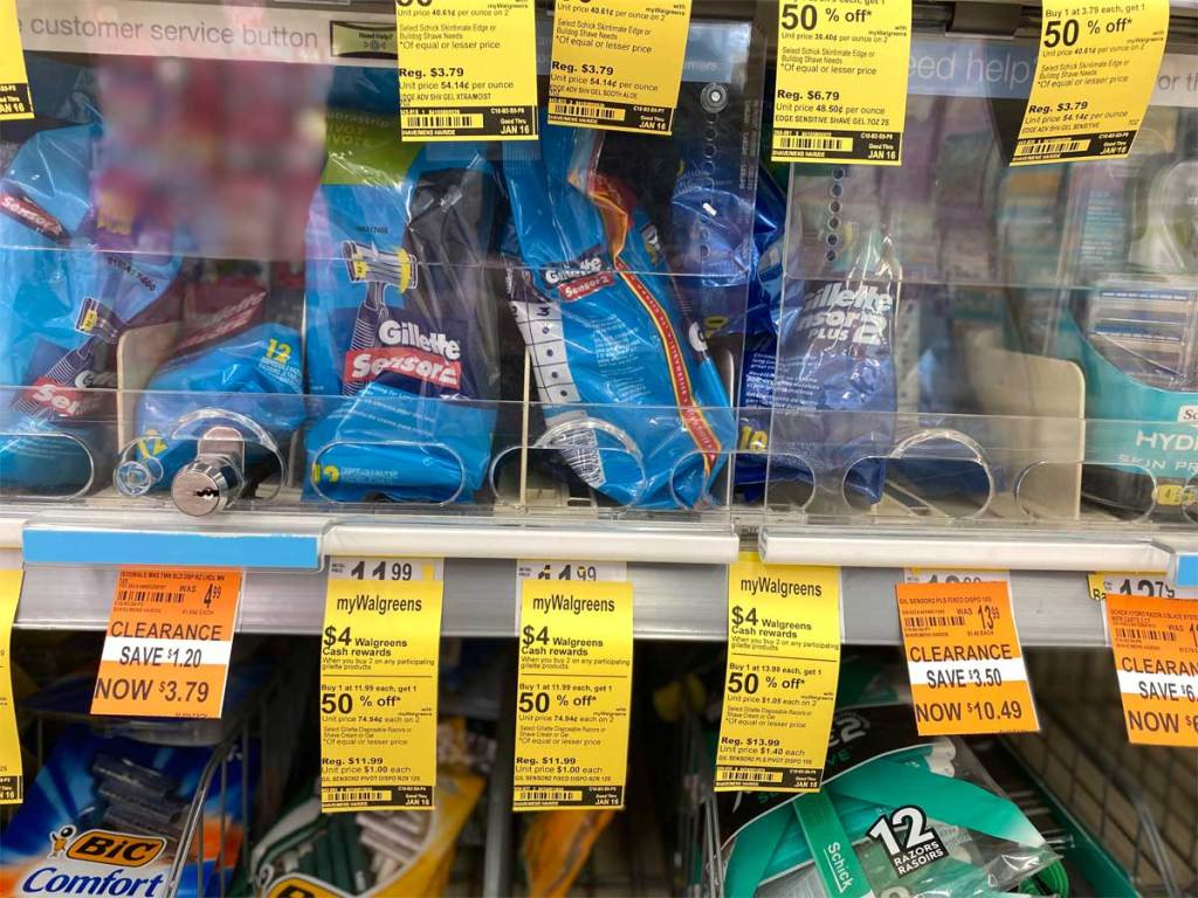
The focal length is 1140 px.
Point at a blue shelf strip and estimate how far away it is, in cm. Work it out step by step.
Pixel: (170, 548)
Opposite edges: (21, 544), (318, 551)
Span in the image = sqrt((318 - 21)**2 + (551 - 544)**2) = 297 px
Real span ~ 15.4 cm
Depth = focal length * real span / span in the image = 1140 * 15.4 / 297 = 59.1 cm
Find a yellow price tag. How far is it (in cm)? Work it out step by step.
Pixel: (380, 683)
Opposite edges: (376, 809), (385, 558)
Span in the image = sqrt((385 - 376)**2 + (809 - 558)**2) = 251 px
Real span ~ 13.6 cm
Depth = focal length * real span / span in the image = 1140 * 13.6 / 251 = 61.8 cm
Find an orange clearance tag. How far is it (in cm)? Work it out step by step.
Pixel: (167, 643)
Opposite edges: (131, 713), (206, 570)
Span in the image = sqrt((206 - 131)**2 + (713 - 570)**2) = 161 px
Real span ~ 8.7 cm
Depth = focal length * real span / span in the image = 1140 * 8.7 / 161 = 61.6 cm
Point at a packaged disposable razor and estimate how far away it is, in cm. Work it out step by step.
Pixel: (399, 318)
Opposite edges: (392, 117), (403, 498)
Span in the image = sqrt((403 - 392)**2 + (498 - 117)**2) = 381 px
Real span ~ 21.9 cm
Depth = focal length * real span / span in the image = 1140 * 21.9 / 381 = 65.5 cm
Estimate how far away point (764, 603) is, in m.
0.63
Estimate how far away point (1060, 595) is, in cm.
63.5
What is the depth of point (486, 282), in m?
0.66
